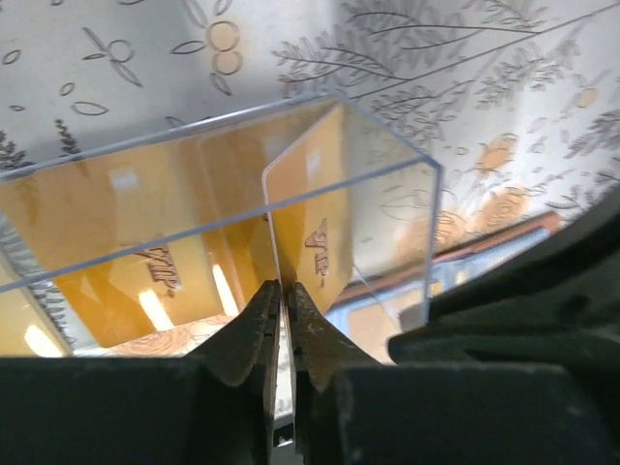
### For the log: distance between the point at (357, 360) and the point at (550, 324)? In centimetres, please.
Around 4.8cm, point to point.

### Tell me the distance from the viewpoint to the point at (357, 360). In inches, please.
Its depth is about 3.2in.

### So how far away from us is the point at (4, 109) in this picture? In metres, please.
Somewhere near 0.120m.

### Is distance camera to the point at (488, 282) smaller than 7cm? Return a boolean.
false

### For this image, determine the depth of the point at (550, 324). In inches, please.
It's about 3.8in away.

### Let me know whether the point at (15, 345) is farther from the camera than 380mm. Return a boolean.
false

